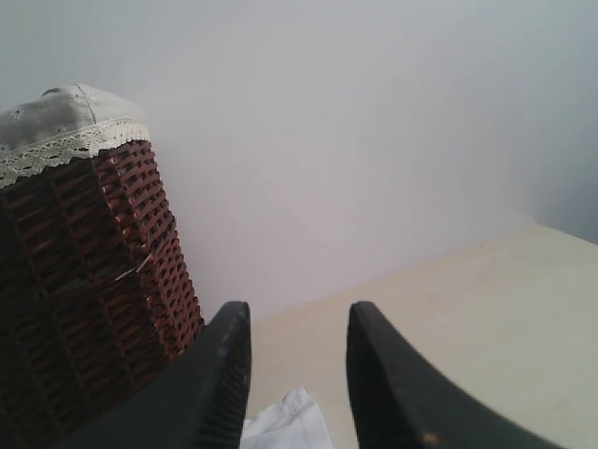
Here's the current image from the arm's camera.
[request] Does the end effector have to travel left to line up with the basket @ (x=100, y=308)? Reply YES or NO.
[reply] YES.
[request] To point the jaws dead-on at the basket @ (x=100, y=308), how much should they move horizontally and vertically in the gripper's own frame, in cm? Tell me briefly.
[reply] The gripper should go 18.0 cm left and 16.9 cm down.
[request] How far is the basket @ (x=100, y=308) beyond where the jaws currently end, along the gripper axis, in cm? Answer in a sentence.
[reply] Only counting the approach direction, the basket @ (x=100, y=308) is forward of the fingertip plane by 27.2 cm.
